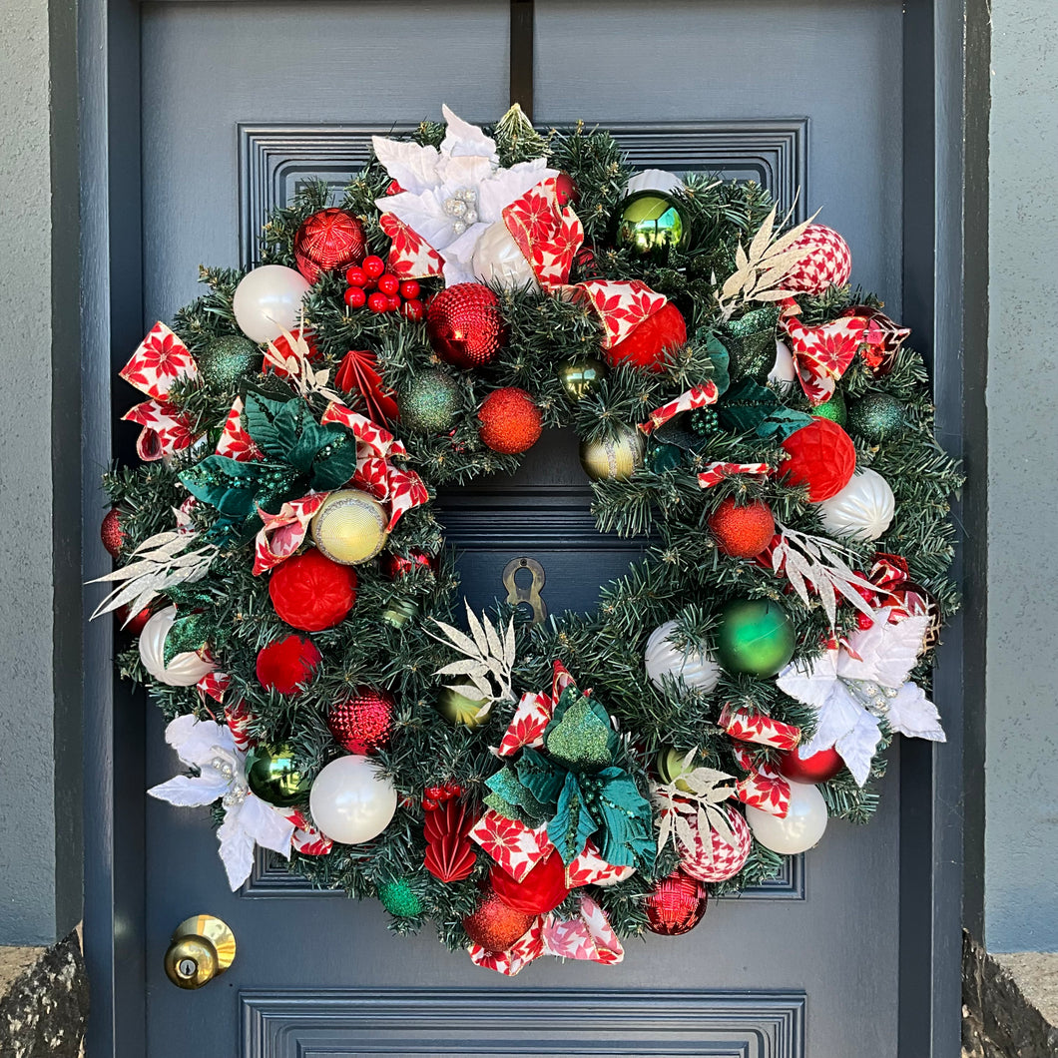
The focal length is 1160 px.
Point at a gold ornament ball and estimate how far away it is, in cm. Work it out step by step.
Location: (350, 527)
Edges: (327, 557), (372, 496)
Size in the image = sqrt((372 - 327)^2 + (557 - 496)^2) = 76 px
Real size ≈ 7.0 cm
Distance from the camera = focal length * real size / size in the image = 1160 * 7.0 / 76 = 106.8 cm
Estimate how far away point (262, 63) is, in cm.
131.8
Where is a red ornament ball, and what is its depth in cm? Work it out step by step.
Location: (312, 591)
Edges: (267, 588), (355, 593)
Size in the image = sqrt((355 - 267)^2 + (593 - 588)^2) = 88 px
Real size ≈ 8.1 cm
Distance from the camera = focal length * real size / size in the image = 1160 * 8.1 / 88 = 106.8 cm
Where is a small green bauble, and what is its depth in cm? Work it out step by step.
Location: (755, 637)
Edges: (724, 607), (784, 667)
Size in the image = sqrt((784 - 724)^2 + (667 - 607)^2) = 85 px
Real size ≈ 7.8 cm
Distance from the camera = focal length * real size / size in the image = 1160 * 7.8 / 85 = 106.4 cm
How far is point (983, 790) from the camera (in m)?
1.182
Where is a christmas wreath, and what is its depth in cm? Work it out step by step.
Location: (671, 463)
Edges: (112, 552), (950, 533)
Size in the image = sqrt((950 - 112)^2 + (552 - 533)^2) = 838 px
Real size ≈ 80.9 cm
Distance from the camera = focal length * real size / size in the image = 1160 * 80.9 / 838 = 112.0 cm
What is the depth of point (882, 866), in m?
1.322
